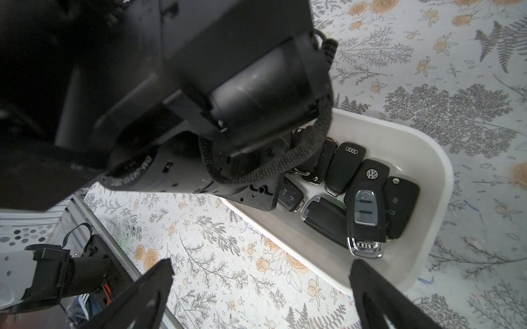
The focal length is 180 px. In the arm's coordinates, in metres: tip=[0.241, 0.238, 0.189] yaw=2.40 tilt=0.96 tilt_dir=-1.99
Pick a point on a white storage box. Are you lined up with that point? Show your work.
White storage box: pixel (398, 145)
Spot straight below the gripper: (307, 262)
Gap right in the picture ≈ 0.110 m
Gap up in the picture ≈ 0.111 m
Picture right, in the arm's axes = (cos(yaw), sin(yaw)) = (cos(2.40), sin(2.40)) = (-0.737, 0.675)
Picture up, in the arm's axes = (-sin(yaw), cos(yaw)) = (-0.675, -0.737)
Move = gap right × picture right + gap up × picture up = 0.110 × (-0.737, 0.675) + 0.111 × (-0.675, -0.737) = (-0.156, -0.008) m
Target = tip + move = (0.241, 0.238) + (-0.156, -0.008) = (0.085, 0.230) m
Length of the move = √((-0.156)² + (-0.008)²) = 0.156 m
Lined up (within 0.02 m)? 0.156 ≥ 0.02, so no
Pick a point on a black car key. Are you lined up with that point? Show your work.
Black car key: pixel (350, 153)
Spot straight below the gripper: (307, 262)
Gap right in the picture ≈ 0.062 m
Gap up in the picture ≈ 0.120 m
Picture right, in the arm's axes = (cos(yaw), sin(yaw)) = (cos(2.40), sin(2.40)) = (-0.737, 0.675)
Picture up, in the arm's axes = (-sin(yaw), cos(yaw)) = (-0.675, -0.737)
Move = gap right × picture right + gap up × picture up = 0.062 × (-0.737, 0.675) + 0.120 × (-0.675, -0.737) = (-0.127, -0.047) m
Target = tip + move = (0.241, 0.238) + (-0.127, -0.047) = (0.114, 0.191) m
Length of the move = √((-0.127)² + (-0.047)²) = 0.135 m
Lined up (within 0.02 m)? 0.135 ≥ 0.02, so no
